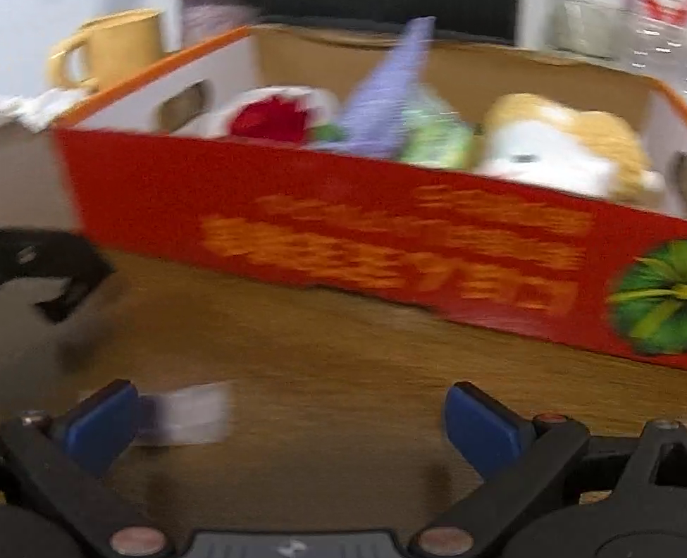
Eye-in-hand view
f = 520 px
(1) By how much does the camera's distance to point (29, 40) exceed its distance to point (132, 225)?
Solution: ~50.2 centimetres
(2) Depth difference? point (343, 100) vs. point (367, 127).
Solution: ~15.5 centimetres
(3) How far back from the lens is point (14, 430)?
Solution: ~7.7 centimetres
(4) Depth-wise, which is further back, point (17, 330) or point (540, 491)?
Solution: point (17, 330)
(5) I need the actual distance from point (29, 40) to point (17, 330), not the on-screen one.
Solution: ~81.2 centimetres
